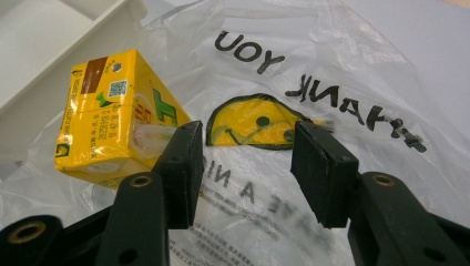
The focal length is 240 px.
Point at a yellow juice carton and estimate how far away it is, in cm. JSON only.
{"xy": [121, 100], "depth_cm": 11.9}
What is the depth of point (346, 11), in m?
0.181
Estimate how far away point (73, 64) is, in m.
0.197
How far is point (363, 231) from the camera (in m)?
0.068
